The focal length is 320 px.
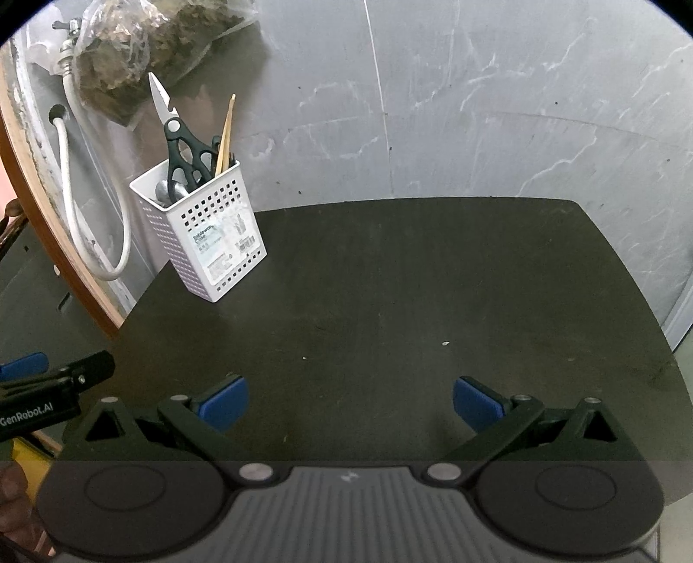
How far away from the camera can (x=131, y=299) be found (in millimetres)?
659

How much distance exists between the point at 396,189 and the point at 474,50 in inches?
10.09

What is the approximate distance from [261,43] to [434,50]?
24.4cm

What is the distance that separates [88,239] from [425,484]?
2.537 feet

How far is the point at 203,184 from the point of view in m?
0.341

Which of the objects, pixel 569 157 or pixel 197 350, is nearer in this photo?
pixel 197 350

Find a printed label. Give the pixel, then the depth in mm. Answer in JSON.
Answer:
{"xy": [221, 247], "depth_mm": 363}

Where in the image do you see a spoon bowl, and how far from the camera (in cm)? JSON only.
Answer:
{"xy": [163, 190], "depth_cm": 33.1}

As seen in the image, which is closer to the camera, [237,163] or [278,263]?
[237,163]

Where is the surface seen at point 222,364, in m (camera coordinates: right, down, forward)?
(-0.133, 0.066, 0.310)

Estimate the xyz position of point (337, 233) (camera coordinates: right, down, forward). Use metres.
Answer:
(-0.019, -0.095, 0.451)

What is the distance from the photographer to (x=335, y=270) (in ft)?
1.279

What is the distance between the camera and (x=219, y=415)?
3.94 inches

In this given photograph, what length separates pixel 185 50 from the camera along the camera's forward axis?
268 millimetres

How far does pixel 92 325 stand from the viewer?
2.628 ft

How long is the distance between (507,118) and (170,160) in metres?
0.455

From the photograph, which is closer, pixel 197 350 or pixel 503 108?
pixel 197 350

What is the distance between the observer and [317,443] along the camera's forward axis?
238 mm

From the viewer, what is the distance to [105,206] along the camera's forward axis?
1.813 ft
